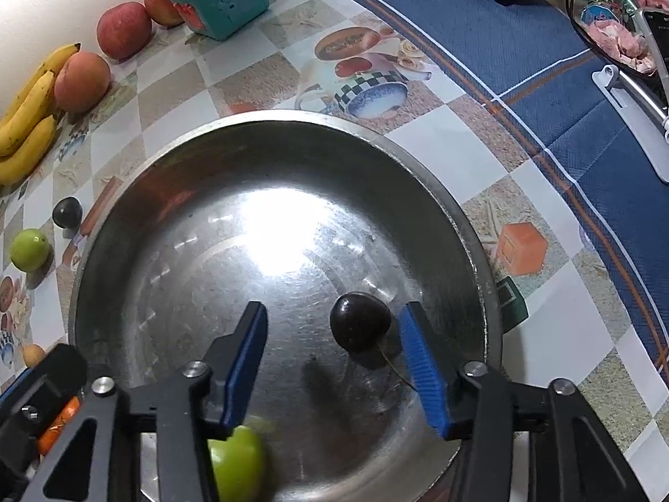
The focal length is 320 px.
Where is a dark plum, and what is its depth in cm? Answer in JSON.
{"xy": [360, 321], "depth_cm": 13.3}
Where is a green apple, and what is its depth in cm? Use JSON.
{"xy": [238, 467], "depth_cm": 11.6}
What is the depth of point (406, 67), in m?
0.201
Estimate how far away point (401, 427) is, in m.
0.128
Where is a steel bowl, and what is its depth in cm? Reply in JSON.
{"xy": [441, 204], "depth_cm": 13.0}
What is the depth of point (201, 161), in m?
0.177
